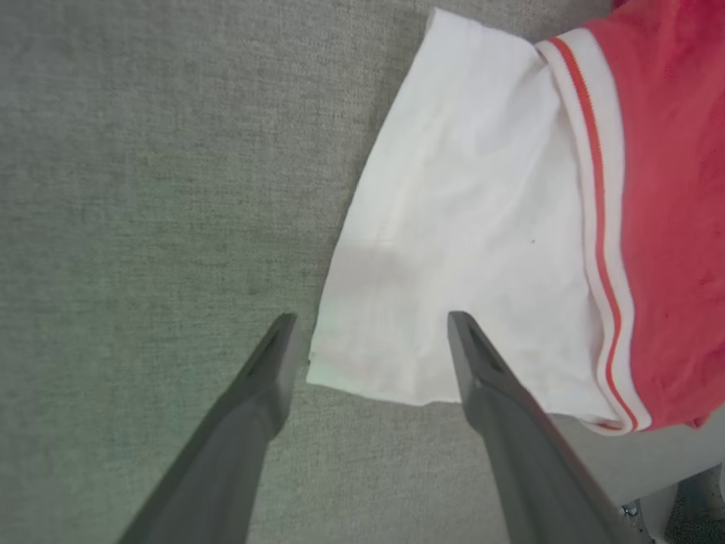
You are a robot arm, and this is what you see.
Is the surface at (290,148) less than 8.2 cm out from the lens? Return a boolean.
False
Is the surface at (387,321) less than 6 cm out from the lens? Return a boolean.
False
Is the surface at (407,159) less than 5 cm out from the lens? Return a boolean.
False
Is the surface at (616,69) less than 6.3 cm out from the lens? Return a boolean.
False
